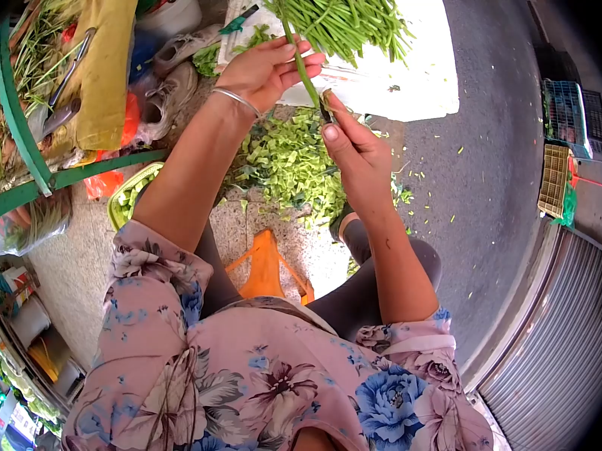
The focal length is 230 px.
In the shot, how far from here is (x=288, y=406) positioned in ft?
0.416

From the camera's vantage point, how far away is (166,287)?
0.200m

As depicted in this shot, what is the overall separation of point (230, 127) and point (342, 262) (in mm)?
688

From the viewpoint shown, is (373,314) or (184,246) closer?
(184,246)

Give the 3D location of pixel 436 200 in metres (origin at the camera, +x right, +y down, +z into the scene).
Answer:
(0.704, -0.138, 1.052)

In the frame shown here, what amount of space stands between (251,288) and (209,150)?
38.2 cm

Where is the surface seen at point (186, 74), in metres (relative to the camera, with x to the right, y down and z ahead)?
(-0.332, -0.459, 0.521)

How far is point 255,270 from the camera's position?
0.565 meters

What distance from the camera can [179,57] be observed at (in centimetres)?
47.5

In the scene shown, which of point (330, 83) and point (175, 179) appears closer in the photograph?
point (175, 179)

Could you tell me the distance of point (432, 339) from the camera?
9.21 inches

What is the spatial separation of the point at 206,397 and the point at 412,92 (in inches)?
24.80

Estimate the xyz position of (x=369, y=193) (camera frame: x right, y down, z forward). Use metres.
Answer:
(0.070, -0.033, 0.229)

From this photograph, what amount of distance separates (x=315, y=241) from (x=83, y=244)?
39.77 inches

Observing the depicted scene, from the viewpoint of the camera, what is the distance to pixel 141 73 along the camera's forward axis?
1.490 feet

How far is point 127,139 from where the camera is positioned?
0.459m

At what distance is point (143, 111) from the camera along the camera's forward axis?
19.69 inches

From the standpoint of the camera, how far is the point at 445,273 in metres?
1.216

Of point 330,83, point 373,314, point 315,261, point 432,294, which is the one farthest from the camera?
point 315,261

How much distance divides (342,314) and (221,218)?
510mm

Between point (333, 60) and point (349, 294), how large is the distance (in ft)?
1.544

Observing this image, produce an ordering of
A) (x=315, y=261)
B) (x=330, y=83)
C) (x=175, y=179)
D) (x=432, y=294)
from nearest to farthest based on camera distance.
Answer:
(x=175, y=179) → (x=432, y=294) → (x=330, y=83) → (x=315, y=261)

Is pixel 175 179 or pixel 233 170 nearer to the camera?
pixel 175 179
